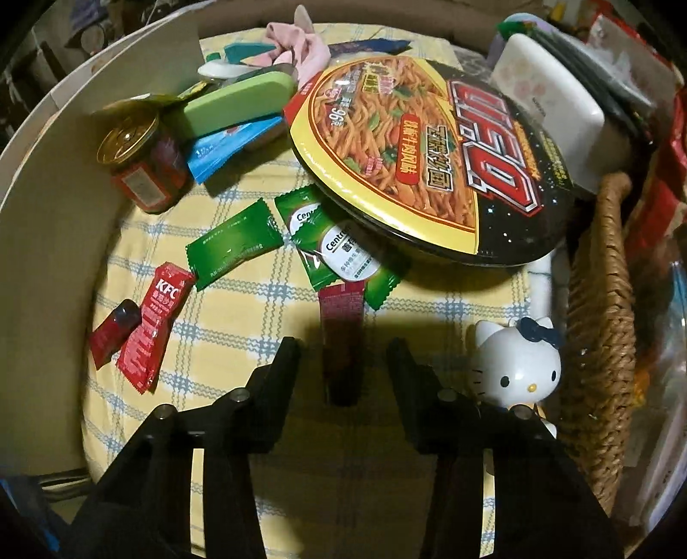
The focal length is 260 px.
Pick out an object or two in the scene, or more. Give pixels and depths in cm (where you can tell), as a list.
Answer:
- checked cloth [240,340]: 12.5 cm
- dark red sachet [341,340]: 12.0 cm
- noodle bowl [430,164]: 10.2 cm
- red packet [150,327]: 11.8 cm
- white cat figurine [515,370]: 8.7 cm
- wicker basket [601,344]

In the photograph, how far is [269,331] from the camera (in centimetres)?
12.7

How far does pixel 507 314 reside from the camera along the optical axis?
0.429 feet

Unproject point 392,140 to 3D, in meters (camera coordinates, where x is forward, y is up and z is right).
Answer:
(0.107, 0.061, 0.023)

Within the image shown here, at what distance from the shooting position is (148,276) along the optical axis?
0.13 m

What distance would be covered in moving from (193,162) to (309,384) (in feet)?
0.50

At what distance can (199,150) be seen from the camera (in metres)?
0.14

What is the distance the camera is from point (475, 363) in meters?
0.11

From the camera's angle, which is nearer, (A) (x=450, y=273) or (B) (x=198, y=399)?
(B) (x=198, y=399)

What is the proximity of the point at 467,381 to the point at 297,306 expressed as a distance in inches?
3.79

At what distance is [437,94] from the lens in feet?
0.41

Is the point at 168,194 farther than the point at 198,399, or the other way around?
the point at 168,194

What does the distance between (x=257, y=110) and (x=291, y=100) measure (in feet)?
0.11

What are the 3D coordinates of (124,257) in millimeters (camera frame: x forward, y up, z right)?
(137, 14, -150)

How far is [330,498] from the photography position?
0.318 feet

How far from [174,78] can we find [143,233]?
15.8 centimetres

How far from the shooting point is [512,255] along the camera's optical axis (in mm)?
87

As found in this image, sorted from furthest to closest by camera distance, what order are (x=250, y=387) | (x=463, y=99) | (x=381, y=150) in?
(x=463, y=99) > (x=381, y=150) > (x=250, y=387)
